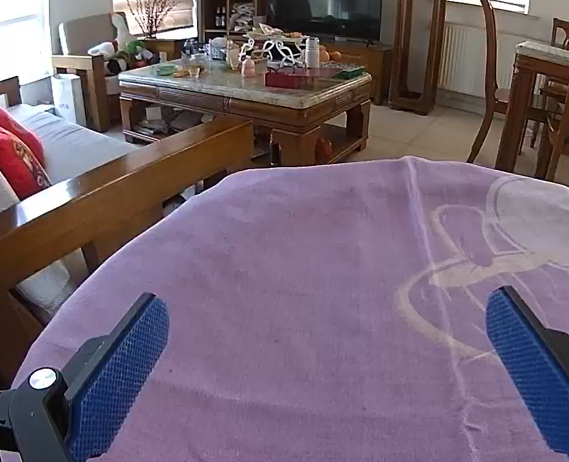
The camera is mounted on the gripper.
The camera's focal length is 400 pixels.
Query: I need to know which of the point at x=525, y=106 and the sofa at x=34, y=179 is farther from the camera.
Result: the point at x=525, y=106
Query: The tabletop at x=311, y=244 — depth, in metres?
Result: 0.31 metres
Query: Tell me if the coffee table at x=246, y=89 is nearer to the camera than 3 metres. (Y/N)
Result: Y
Query: Estimate depth: the point at x=184, y=20. Give it in metres.
Result: 3.70 metres
